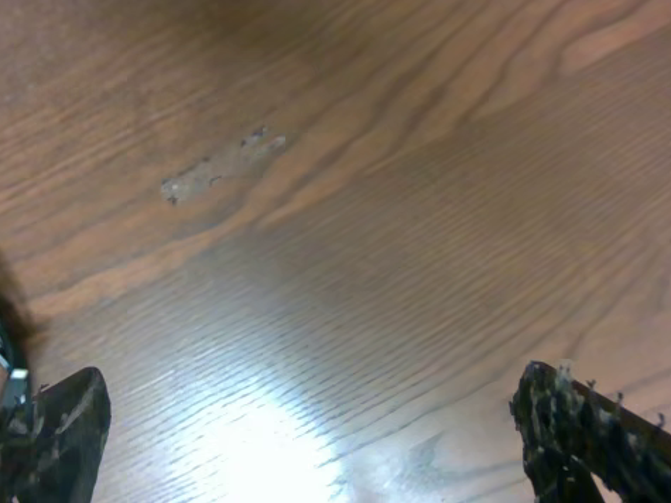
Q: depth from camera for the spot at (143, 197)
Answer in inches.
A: 10.7 inches
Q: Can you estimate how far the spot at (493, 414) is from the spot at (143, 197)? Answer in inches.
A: 10.8 inches
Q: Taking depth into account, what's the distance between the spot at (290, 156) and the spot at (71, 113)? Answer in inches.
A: 5.2 inches
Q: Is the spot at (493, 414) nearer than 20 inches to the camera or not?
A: yes
